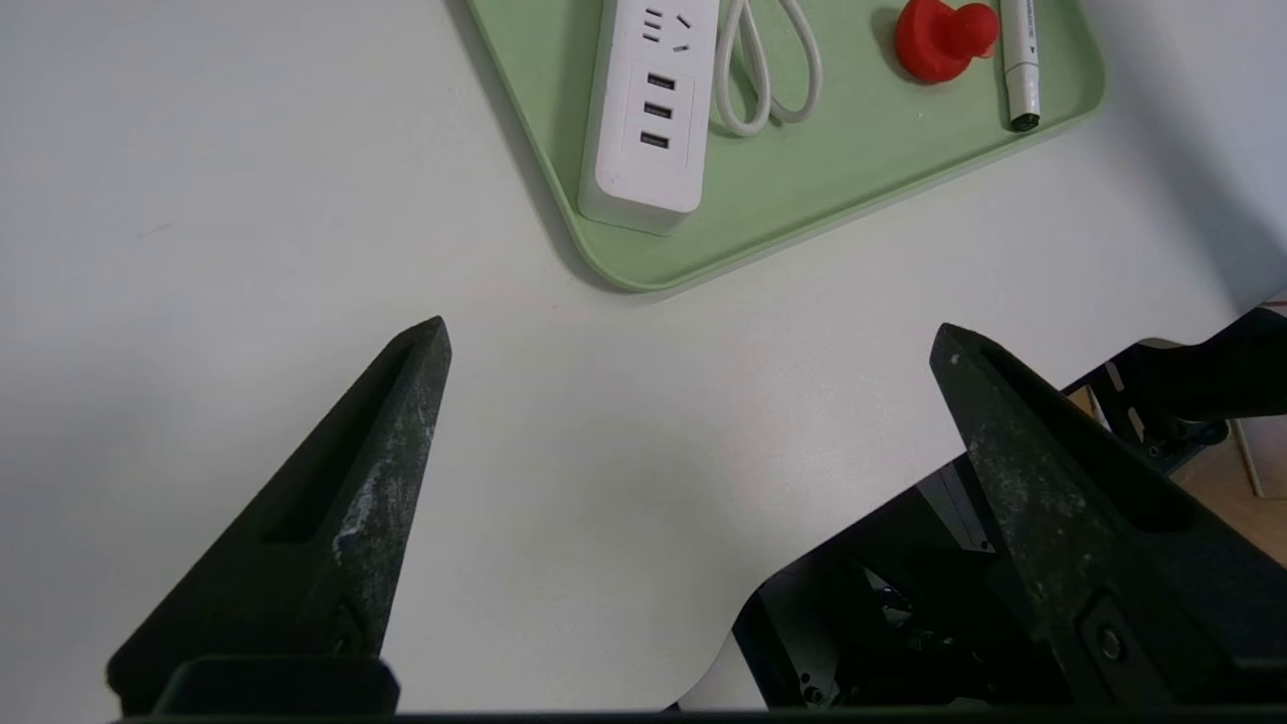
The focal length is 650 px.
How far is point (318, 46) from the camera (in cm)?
26.9
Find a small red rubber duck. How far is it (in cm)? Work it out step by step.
Location: (945, 36)
Edge pixels: (895, 41), (994, 41)
Apparent size = 994 - 895 = 99 px
Physical size ≈ 5.0 cm
Distance = focal length · physical size / apparent size = 650 · 5.0 / 99 = 32.8 cm
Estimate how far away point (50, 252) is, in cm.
23.0
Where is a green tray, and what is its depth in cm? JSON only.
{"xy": [896, 134], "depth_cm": 36.0}
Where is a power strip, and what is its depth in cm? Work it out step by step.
Location: (655, 66)
Edge pixels: (590, 106), (707, 119)
Apparent size = √((707 - 590)² + (119 - 106)²) = 118 px
Physical size ≈ 5.1 cm
Distance = focal length · physical size / apparent size = 650 · 5.1 / 118 = 28.1 cm
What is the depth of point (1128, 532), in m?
0.077
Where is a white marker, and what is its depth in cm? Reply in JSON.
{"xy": [1012, 28], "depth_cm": 39.0}
